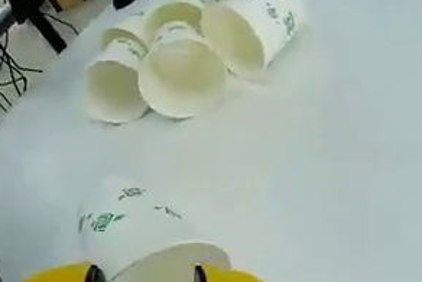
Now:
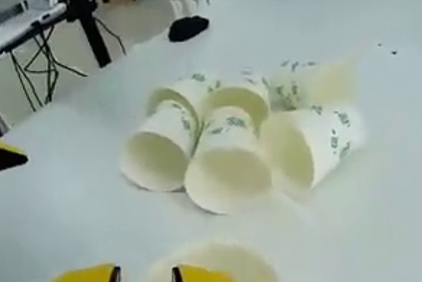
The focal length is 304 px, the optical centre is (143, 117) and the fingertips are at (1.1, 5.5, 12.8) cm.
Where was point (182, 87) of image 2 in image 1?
[125, 24]
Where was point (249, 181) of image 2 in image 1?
[205, 77]
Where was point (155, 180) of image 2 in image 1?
[123, 112]
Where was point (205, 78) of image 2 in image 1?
[145, 12]
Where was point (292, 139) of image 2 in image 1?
[230, 22]
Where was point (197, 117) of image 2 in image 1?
[144, 44]
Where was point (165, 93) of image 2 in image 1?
[110, 33]
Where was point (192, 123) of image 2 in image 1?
[141, 50]
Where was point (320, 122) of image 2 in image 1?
[252, 0]
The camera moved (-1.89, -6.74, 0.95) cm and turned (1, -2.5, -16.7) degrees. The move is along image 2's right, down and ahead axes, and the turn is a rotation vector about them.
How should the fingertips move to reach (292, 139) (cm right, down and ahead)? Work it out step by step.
Match in image 1: (230, 22)
Lens distortion: too large to triangulate
Estimated depth ≈ 22.3 cm
Right of the camera ≈ 11.9 cm
Down from the camera ≈ 1.8 cm
Offset = (right, down, depth) - fingertips = (11.9, 1.8, 22.3) - (1.1, 5.5, 12.8) = (10.8, -3.7, 9.5) cm
If I closed now, would that point be between the fingertips? no
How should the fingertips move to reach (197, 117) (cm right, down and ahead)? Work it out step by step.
Match in image 1: (144, 44)
Lens distortion: small
Without the rotation = (144, 44) rotated by (-1, 2.5, 16.7) degrees = (177, 55)
Parallax in y = 55 - 117 = -62 px
Pixels from centre = 55 - 117 = -62 px
Depth = (focal length * move down - pixels from centre * move ahead) / parallax = (304 * (-6.74) - (-62) * 0.95) / (-62) = (-2048.96 - (-58.9)) / (-62) = -1990.06 / (-62) = 32.1 cm
Right of the camera = (x - centre x) * depth / focal length = (197 - 143) * 32.1 / 304 = 5.7 cm
Down from the camera = (y - centre y) * depth / focal length = (117 - 117) * 32.1 / 304 = 0.0 cm
Offset = (right, down, depth) - fingertips = (5.7, 0.0, 32.1) - (1.1, 5.5, 12.8) = (4.6, -5.5, 19.3) cm
If I closed now, would that point be between the fingertips? no
